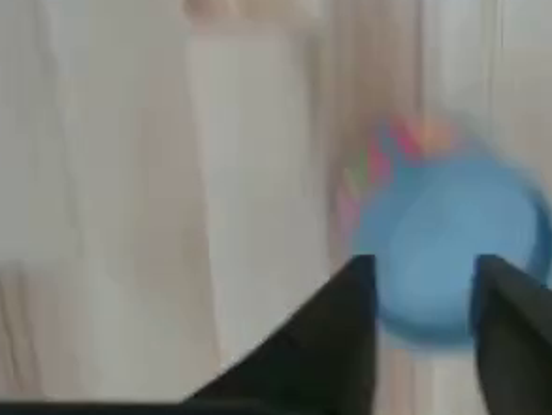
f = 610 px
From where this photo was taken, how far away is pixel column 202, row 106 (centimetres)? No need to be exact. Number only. 21
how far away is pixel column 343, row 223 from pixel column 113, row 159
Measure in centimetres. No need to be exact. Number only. 8
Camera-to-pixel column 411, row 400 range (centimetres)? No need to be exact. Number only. 25
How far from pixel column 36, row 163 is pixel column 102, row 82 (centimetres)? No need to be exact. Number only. 4
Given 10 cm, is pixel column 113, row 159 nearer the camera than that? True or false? False.
